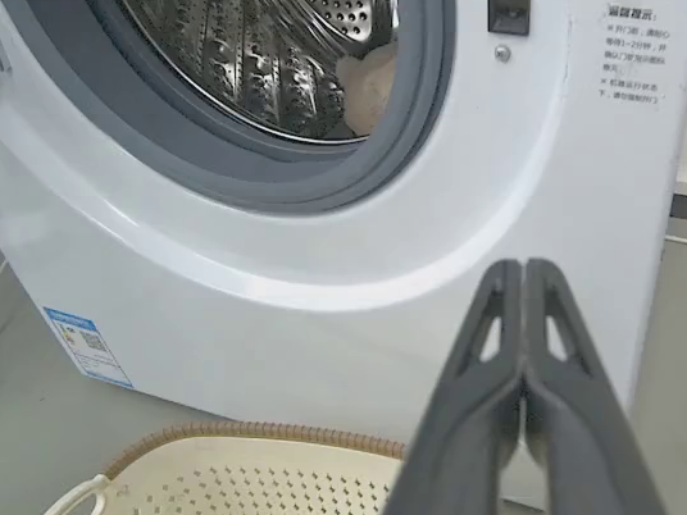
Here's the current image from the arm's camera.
Measured from the camera, the spot at <290, 496> is 23.1 inches away.
Subtracting the depth of the spot at <392, 145> from that of the spot at <31, 23> gives 3.8 inches.
In this photo, of the spot at <473, 42> and the spot at <78, 63>, the one closer to the camera is the spot at <473, 42>.
From the viewpoint of this photo, the spot at <262, 441> is 21.7 inches away.
In camera coordinates, the spot at <603, 65> has a depth of 11.2 inches.
